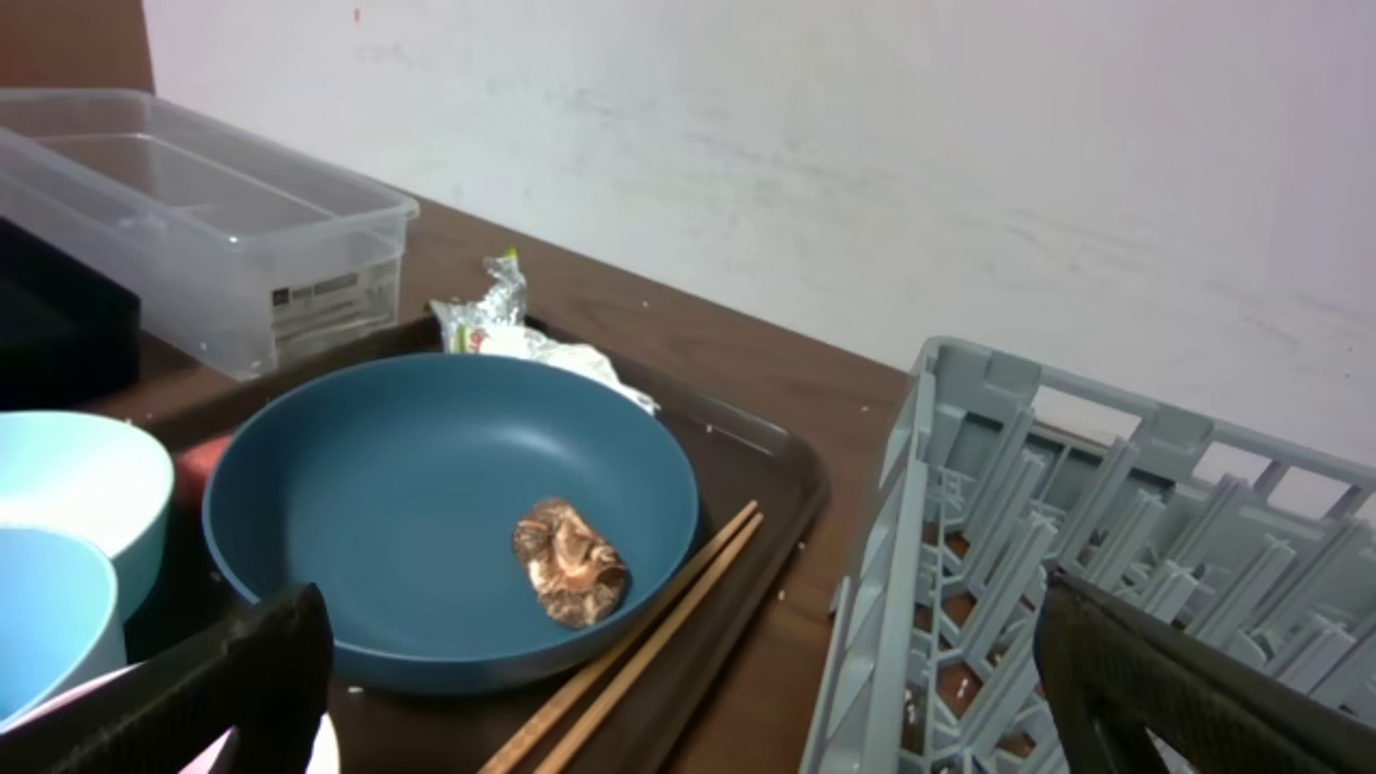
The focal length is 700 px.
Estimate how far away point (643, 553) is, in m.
0.327
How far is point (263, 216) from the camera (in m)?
0.526
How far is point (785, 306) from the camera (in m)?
0.636
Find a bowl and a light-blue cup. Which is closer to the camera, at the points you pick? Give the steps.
Bowl: at (379, 480), depth ≈ 34.7 cm
Light-blue cup: at (59, 588), depth ≈ 19.6 cm
Comparison: 19.6 < 34.7
Answer: light-blue cup
